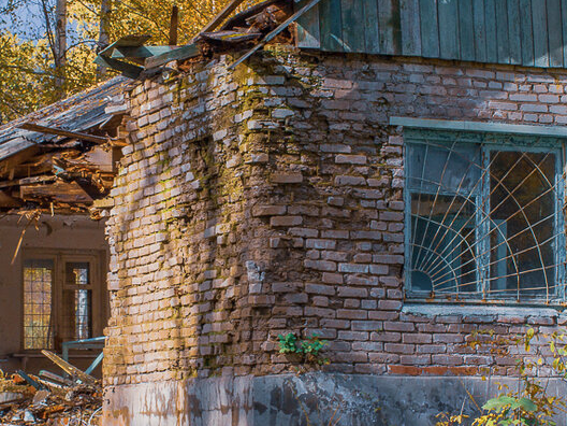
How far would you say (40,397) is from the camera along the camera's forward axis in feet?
39.1

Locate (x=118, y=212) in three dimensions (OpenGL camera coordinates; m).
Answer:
(-1.55, 0.01, -10.20)

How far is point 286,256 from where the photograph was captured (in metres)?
8.46

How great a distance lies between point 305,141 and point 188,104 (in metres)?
1.26

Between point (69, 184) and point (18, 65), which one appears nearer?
point (69, 184)

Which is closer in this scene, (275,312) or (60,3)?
(275,312)

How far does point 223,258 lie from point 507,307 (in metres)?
2.37

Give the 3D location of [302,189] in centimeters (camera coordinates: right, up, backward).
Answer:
(14, 18, -855)

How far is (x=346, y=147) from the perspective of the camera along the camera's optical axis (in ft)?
28.6

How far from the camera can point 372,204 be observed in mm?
8737

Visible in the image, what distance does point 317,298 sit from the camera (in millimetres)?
8495

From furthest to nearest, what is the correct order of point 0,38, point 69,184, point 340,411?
point 0,38
point 69,184
point 340,411

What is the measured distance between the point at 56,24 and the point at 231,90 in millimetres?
13519

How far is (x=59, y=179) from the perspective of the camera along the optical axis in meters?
11.2

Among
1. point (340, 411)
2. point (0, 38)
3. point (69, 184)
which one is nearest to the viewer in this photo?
point (340, 411)

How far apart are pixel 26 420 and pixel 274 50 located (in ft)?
16.6

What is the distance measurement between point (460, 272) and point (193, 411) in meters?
2.47

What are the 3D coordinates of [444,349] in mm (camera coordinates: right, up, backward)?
(1279, -1087, -8797)

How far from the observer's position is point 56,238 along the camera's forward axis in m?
16.2

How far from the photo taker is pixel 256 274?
27.6ft

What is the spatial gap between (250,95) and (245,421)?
252 centimetres

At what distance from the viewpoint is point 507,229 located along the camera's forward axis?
9.27m

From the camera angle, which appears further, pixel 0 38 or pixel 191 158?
pixel 0 38
